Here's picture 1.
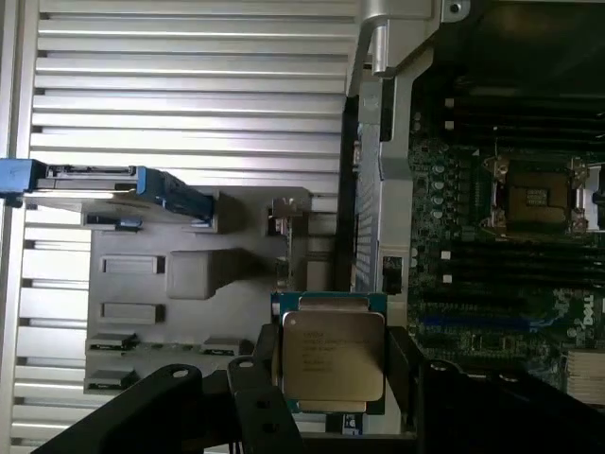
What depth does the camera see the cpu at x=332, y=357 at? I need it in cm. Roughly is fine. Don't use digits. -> fourteen centimetres
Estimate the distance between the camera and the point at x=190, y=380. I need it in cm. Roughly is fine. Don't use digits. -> nine centimetres
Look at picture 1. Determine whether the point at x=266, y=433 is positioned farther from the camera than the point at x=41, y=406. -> no
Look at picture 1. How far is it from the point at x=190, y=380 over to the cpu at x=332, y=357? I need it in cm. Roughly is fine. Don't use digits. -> six centimetres
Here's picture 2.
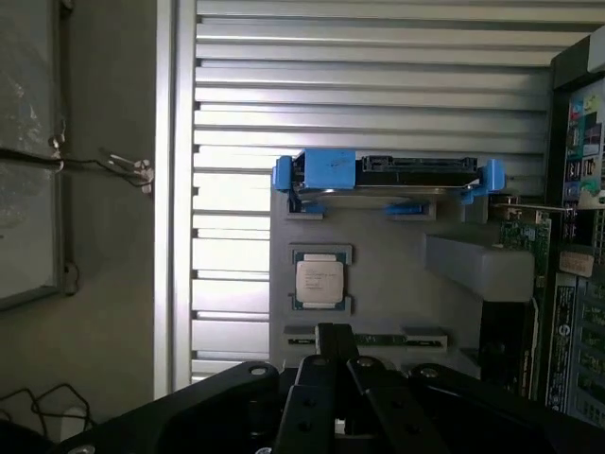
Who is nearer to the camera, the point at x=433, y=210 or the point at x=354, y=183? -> the point at x=354, y=183
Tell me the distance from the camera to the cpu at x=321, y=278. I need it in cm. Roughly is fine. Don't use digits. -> thirty-three centimetres
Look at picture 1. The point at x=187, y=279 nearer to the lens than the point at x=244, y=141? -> yes
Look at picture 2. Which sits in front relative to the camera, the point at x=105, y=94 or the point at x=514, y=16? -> the point at x=514, y=16
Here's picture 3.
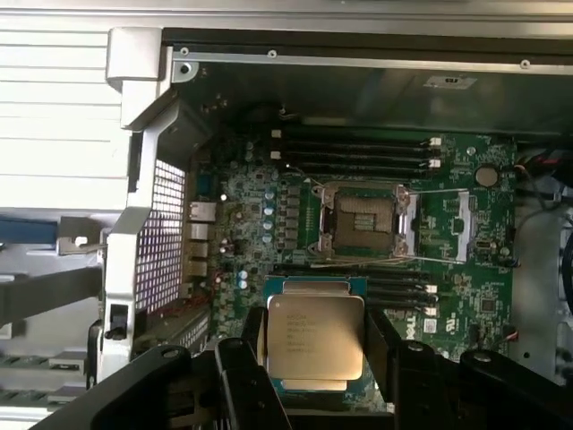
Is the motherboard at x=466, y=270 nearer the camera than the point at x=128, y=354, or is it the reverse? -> the point at x=128, y=354
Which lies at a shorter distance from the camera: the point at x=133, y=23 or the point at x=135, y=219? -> the point at x=135, y=219
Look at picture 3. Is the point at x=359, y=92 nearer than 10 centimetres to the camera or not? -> no
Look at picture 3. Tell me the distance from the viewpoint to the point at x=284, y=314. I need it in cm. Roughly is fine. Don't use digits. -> fourteen centimetres
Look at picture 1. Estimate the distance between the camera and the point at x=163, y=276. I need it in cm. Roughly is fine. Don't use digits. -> thirty-six centimetres
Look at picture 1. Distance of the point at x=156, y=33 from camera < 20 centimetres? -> no
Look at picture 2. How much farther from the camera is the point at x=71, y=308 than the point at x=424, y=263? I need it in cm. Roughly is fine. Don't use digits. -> eighty-seven centimetres
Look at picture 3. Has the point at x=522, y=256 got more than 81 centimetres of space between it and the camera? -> no
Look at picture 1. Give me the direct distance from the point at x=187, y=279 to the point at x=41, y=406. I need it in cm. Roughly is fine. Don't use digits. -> twenty-nine centimetres
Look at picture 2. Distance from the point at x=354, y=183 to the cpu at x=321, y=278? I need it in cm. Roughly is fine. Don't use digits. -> sixteen centimetres
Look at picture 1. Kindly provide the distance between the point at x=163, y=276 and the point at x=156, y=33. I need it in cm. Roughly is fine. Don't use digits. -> twenty-five centimetres
